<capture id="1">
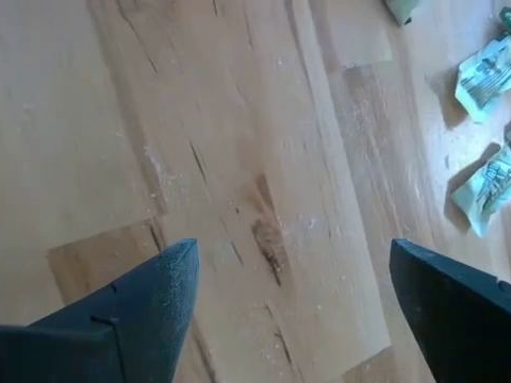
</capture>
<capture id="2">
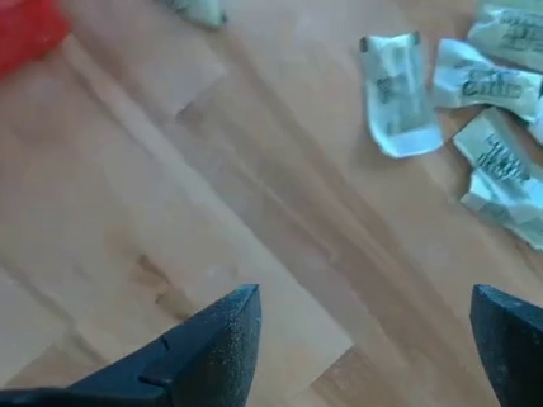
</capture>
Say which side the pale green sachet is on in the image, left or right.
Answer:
right
